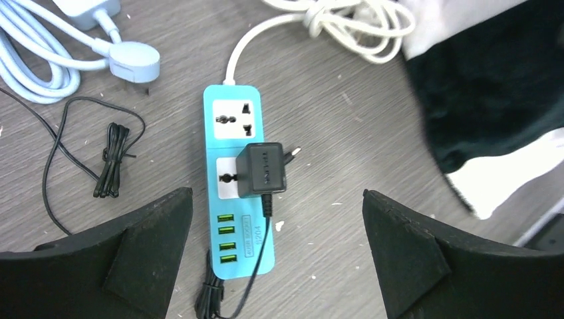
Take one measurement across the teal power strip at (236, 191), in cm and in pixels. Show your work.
Real size ≈ 15.9 cm
Opposite edges: (228, 85), (244, 276)
Size in pixels = √((244 - 228)² + (276 - 85)²) = 192 px
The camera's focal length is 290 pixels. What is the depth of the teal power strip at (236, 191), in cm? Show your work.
Depth = focal length · real size / size in pixels = 290 · 15.9 / 192 = 24.0 cm
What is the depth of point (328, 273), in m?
0.291
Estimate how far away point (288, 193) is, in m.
0.286
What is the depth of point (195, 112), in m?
0.267
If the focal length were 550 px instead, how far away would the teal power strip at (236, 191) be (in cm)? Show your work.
Depth = focal length · real size / size in pixels = 550 · 15.9 / 192 = 45.5 cm
